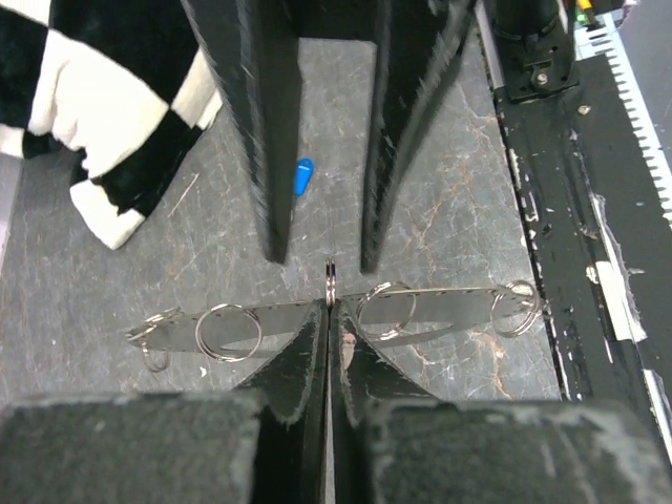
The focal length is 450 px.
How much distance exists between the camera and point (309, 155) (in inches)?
21.41

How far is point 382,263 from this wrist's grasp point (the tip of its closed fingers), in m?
0.323

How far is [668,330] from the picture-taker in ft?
1.199

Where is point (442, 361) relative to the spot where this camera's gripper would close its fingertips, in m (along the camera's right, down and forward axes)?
(0.100, 0.082, 0.269)

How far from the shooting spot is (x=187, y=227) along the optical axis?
568 mm

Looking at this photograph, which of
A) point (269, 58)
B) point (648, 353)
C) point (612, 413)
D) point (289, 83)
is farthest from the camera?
point (648, 353)

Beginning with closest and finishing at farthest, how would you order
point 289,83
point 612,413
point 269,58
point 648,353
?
point 612,413, point 269,58, point 289,83, point 648,353

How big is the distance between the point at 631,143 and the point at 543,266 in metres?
0.145

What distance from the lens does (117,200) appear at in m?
0.567

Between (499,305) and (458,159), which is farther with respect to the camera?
(458,159)

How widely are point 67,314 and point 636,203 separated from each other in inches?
25.84

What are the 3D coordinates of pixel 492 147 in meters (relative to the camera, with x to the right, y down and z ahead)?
(0.163, -0.109, 0.471)

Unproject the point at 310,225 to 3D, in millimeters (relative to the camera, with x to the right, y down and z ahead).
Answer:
(-29, -30, 511)

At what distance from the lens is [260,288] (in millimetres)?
505

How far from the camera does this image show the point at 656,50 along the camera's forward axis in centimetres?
44.6

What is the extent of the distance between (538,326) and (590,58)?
0.285 metres

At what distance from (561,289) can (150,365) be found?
0.440m

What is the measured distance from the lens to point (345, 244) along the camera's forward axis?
489mm

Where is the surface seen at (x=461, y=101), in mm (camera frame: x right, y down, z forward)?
(139, -166, 501)

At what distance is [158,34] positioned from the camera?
0.512 metres

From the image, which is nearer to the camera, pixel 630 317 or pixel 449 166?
pixel 630 317

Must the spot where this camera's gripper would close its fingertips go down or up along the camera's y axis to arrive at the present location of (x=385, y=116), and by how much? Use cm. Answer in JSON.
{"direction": "up", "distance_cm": 5.2}

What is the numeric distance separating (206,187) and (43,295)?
0.272 meters

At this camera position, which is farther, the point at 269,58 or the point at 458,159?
the point at 458,159

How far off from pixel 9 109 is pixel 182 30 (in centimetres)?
21.3

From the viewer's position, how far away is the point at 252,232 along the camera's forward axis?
1.748 feet

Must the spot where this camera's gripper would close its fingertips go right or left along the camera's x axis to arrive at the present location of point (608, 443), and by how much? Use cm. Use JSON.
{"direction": "right", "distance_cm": 2.1}
